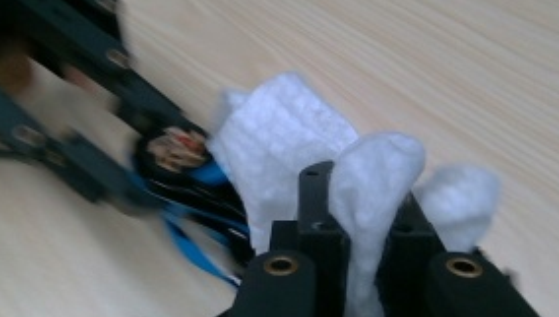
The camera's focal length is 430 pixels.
Query: Tell me if the toy car at (184,176) is farther away than the spot at pixel (54,227).
Result: no
Query: Which of the spot at pixel (498,298) and the spot at pixel (538,243) is at the front, depth-wise?
Result: the spot at pixel (498,298)
Query: does the spot at pixel (544,176) exceed 10 centimeters in distance from the camera
Result: yes
Query: Depth estimate for the spot at pixel (512,310), please.
Result: 5.7 centimeters
Query: Guess how far the spot at pixel (115,30) is from the lens.
Result: 16.7 centimeters
